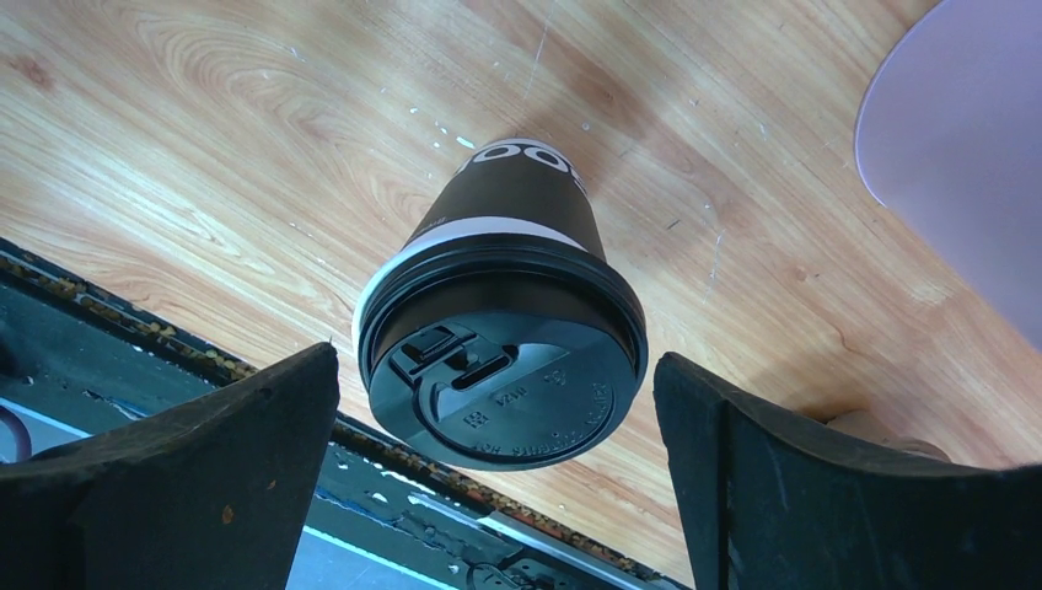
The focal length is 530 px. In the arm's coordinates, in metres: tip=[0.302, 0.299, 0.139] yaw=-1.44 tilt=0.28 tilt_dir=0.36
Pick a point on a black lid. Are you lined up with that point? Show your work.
Black lid: pixel (505, 375)
Going straight down, the gripper lands at: (494, 355)
Error right in the image ~ 0.004 m
Error up in the image ~ -0.003 m
Image right, in the arm's axes = (cos(yaw), sin(yaw)) = (cos(-1.44), sin(-1.44)) = (0.130, -0.991)
Image up, in the arm's axes = (-sin(yaw), cos(yaw)) = (0.991, 0.130)
Move = error right * image right + error up * image up = 0.004 * (0.130, -0.991) + (-0.003) * (0.991, 0.130) = (-0.002, -0.004) m
Target = tip + move = (0.302, 0.299) + (-0.002, -0.004) = (0.300, 0.295) m
Length of the move = sqrt((-0.002)**2 + (-0.004)**2) = 0.004 m
Lined up (within 0.02 m)? 0.004 < 0.02, so yes
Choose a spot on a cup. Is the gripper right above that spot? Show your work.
Cup: pixel (510, 214)
Going straight down, the gripper lands at: (494, 355)
Error right in the image ~ 0.003 m
Error up in the image ~ 0.032 m
Image right, in the arm's axes = (cos(yaw), sin(yaw)) = (cos(-1.44), sin(-1.44)) = (0.130, -0.991)
Image up, in the arm's axes = (-sin(yaw), cos(yaw)) = (0.991, 0.130)
Move = error right * image right + error up * image up = 0.003 * (0.130, -0.991) + 0.032 * (0.991, 0.130) = (0.032, 0.001) m
Target = tip + move = (0.302, 0.299) + (0.032, 0.001) = (0.334, 0.300) m
Length of the move = sqrt(0.032**2 + 0.001**2) = 0.032 m
Lined up (within 0.02 m)? 0.032 >= 0.02, so no
